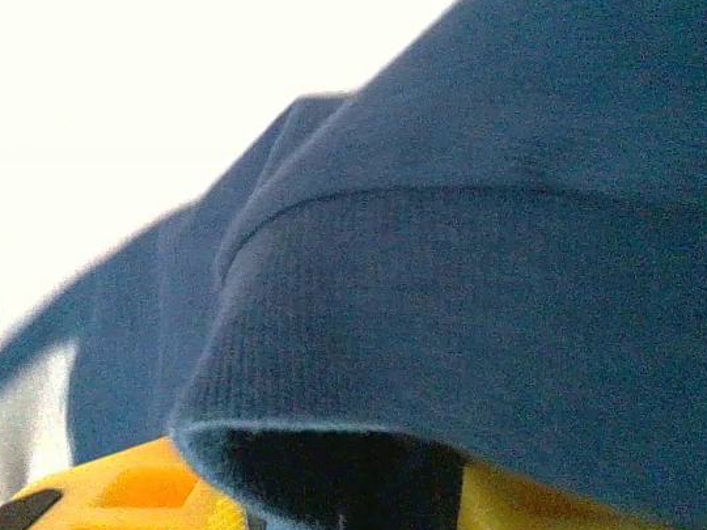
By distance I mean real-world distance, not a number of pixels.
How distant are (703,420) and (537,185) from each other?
3.7cm

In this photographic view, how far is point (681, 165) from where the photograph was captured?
7.6cm

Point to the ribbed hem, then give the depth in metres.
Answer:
(426, 318), 0.070 metres

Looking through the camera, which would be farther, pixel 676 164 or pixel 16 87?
pixel 16 87

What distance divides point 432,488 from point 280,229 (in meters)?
0.049

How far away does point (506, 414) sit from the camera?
0.207ft

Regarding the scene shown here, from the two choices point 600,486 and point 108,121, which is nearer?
point 600,486

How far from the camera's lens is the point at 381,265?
74 millimetres

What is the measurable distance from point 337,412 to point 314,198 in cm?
3.6

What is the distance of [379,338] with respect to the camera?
68 millimetres

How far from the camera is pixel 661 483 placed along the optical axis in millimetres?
60

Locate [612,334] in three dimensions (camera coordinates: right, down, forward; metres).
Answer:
(0.034, 0.009, 0.068)

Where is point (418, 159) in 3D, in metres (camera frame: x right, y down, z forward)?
(0.010, -0.017, 0.083)

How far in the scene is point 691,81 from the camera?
3.24 inches

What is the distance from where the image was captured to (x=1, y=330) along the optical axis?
264 millimetres

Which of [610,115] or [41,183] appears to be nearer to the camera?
[610,115]

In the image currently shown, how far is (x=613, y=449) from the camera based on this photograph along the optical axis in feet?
0.203

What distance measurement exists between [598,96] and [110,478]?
0.093 meters
